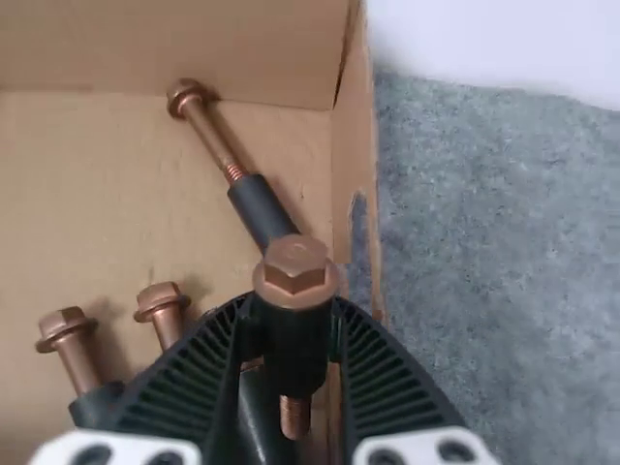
camera distance pixel (x=399, y=133) minus the box floor @ (x=97, y=185) = 2.9 cm
range to the long bolt @ (x=217, y=145) = 18.6 cm
pixel (x=376, y=61) or pixel (x=46, y=385) farther away = Pixel (x=376, y=61)
additional distance pixel (x=201, y=108) beyond pixel (x=303, y=424) = 5.7 cm
